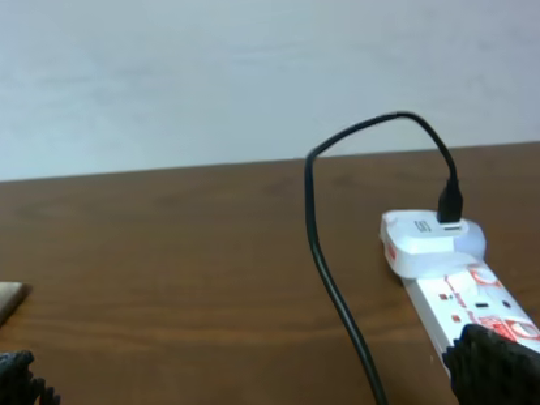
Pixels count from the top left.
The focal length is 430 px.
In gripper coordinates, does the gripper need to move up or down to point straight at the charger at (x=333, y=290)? Down.
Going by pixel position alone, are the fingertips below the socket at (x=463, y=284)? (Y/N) Y.
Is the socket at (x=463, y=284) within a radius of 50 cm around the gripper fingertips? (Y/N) Y.
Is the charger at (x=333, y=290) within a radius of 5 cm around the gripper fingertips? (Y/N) N.
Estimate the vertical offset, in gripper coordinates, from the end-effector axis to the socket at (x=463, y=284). 10.2 cm down.
